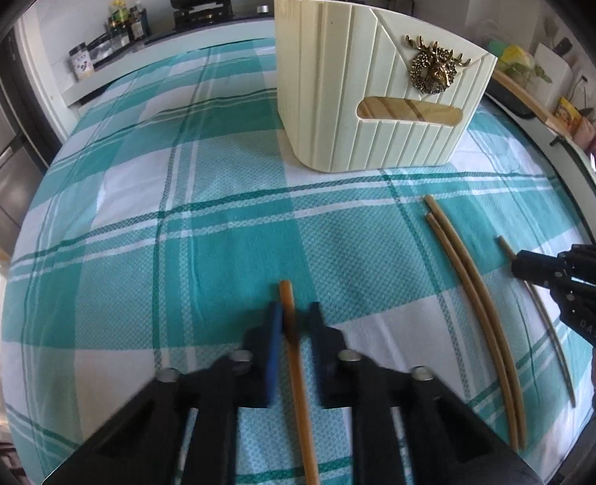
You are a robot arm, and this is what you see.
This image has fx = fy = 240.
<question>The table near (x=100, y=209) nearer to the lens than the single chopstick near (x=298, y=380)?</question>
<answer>No.</answer>
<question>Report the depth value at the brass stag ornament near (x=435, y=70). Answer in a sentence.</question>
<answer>The depth at the brass stag ornament near (x=435, y=70) is 9.9 cm.</answer>
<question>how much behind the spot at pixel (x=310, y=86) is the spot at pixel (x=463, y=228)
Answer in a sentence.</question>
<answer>Along the optical axis, the spot at pixel (x=463, y=228) is offset behind the spot at pixel (x=310, y=86) by 3.4 cm.</answer>
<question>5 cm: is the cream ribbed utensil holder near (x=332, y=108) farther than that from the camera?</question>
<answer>Yes.</answer>
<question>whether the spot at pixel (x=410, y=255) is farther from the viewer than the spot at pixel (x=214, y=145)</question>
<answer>No.</answer>
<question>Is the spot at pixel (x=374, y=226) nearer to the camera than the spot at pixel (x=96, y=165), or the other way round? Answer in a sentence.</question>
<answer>In the depth comparison of the spot at pixel (x=96, y=165) and the spot at pixel (x=374, y=226), the closer one is the spot at pixel (x=374, y=226).</answer>
